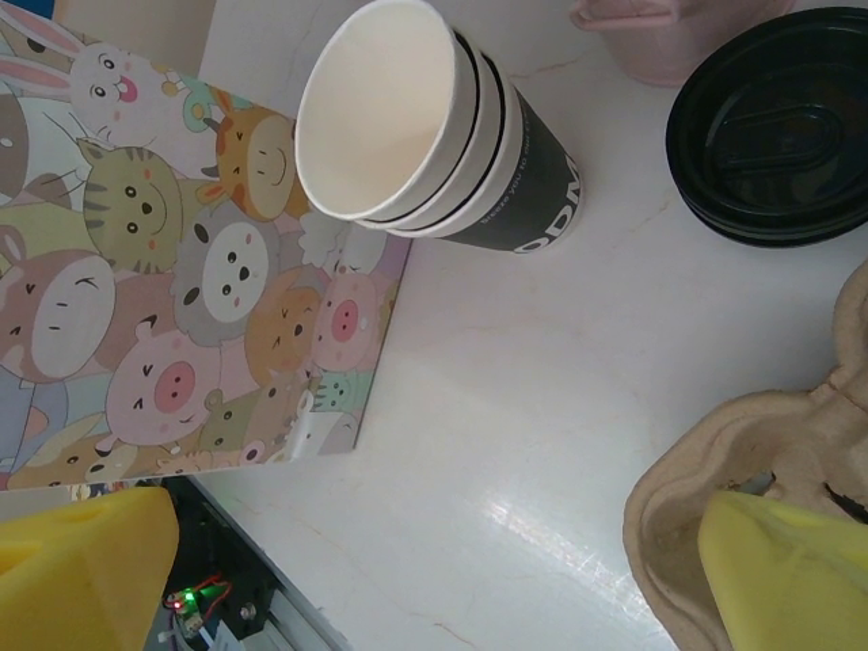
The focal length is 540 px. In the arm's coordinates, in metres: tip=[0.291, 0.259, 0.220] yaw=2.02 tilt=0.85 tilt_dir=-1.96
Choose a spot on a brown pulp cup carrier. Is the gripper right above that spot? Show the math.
Brown pulp cup carrier: pixel (806, 437)
Where the gripper would land: (663, 449)
Offset right in the picture ≈ 0.047 m
Offset up in the picture ≈ 0.005 m
Picture right, in the arm's axes = (cos(yaw), sin(yaw)) = (cos(2.02), sin(2.02)) = (-0.434, 0.901)
Picture up, in the arm's axes = (-sin(yaw), cos(yaw)) = (-0.901, -0.434)
Move = offset right × picture right + offset up × picture up = 0.047 × (-0.434, 0.901) + 0.005 × (-0.901, -0.434) = (-0.025, 0.040) m
Target = tip + move = (0.291, 0.259) + (-0.025, 0.040) = (0.266, 0.299) m
Length of the move = √((-0.025)² + 0.040²) = 0.047 m
Lined up (within 0.02 m)? 0.047 ≥ 0.02, so no
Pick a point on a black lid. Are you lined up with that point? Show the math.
Black lid: pixel (766, 132)
Where the gripper would land: (663, 449)
Offset right in the picture ≈ 0.041 m
Offset up in the picture ≈ 0.132 m
Picture right, in the arm's axes = (cos(yaw), sin(yaw)) = (cos(2.02), sin(2.02)) = (-0.434, 0.901)
Picture up, in the arm's axes = (-sin(yaw), cos(yaw)) = (-0.901, -0.434)
Move = offset right × picture right + offset up × picture up = 0.041 × (-0.434, 0.901) + 0.132 × (-0.901, -0.434) = (-0.137, -0.020) m
Target = tip + move = (0.291, 0.259) + (-0.137, -0.020) = (0.154, 0.239) m
Length of the move = √((-0.137)² + (-0.020)²) = 0.138 m
Lined up (within 0.02 m)? 0.138 ≥ 0.02, so no
